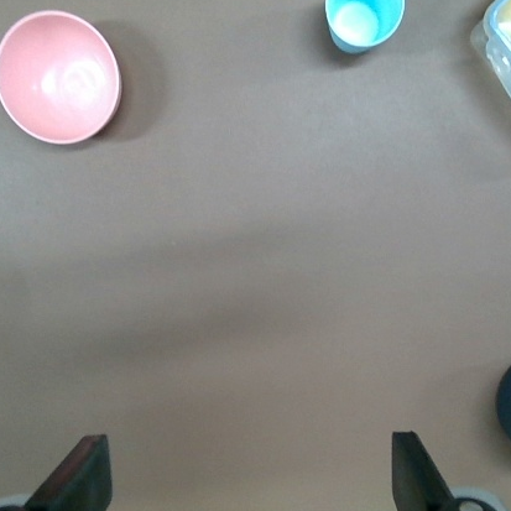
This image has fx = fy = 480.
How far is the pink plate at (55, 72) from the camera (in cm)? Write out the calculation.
True size ≈ 13.7 cm
Opposite edges: (14, 120), (99, 34)
Size in the image = √((99 − 14)² + (120 − 34)²) = 121 px
Depth = focal length × true size ÷ size in the image = 480 × 13.7 ÷ 121 = 54.3 cm
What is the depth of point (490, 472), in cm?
65.4
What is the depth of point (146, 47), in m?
0.555
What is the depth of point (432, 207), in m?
0.582
